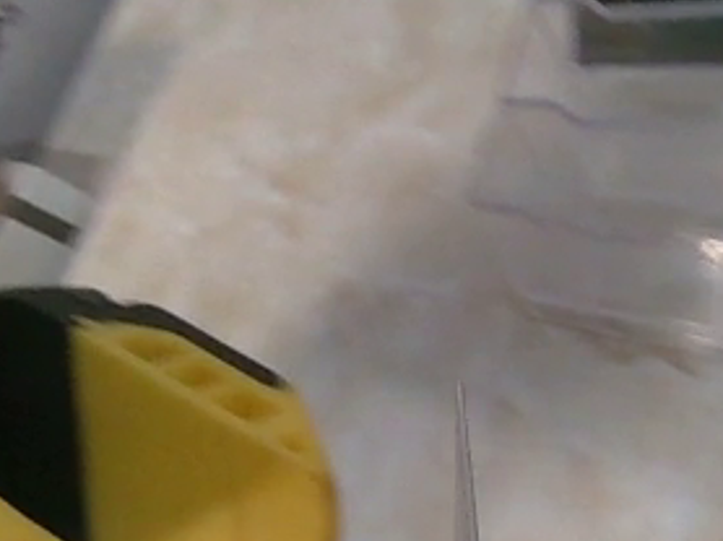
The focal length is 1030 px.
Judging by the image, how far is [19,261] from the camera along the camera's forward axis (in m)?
0.600

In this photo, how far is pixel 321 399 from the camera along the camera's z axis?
40.0cm

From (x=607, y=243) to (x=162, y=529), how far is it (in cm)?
19.5

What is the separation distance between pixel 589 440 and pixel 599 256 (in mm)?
63

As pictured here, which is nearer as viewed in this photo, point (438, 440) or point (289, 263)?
point (438, 440)

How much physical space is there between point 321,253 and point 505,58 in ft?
0.366

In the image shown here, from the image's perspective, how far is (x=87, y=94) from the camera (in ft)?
2.295

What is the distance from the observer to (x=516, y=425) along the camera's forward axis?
32.6 centimetres

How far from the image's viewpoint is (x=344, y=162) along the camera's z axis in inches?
18.02

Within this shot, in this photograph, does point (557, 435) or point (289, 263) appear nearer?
point (557, 435)

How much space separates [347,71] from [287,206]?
0.070 meters

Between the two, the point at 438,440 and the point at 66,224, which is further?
the point at 66,224

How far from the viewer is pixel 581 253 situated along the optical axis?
33.6 cm

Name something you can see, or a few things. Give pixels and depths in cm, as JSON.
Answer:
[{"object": "card holder", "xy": [674, 193], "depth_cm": 31.8}]

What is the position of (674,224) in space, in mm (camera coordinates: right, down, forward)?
(98, -14, 313)

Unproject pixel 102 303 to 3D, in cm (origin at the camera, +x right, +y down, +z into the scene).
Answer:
(-5.0, 0.7, 20.6)

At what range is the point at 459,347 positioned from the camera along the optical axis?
1.178ft

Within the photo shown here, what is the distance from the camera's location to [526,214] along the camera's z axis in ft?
1.185
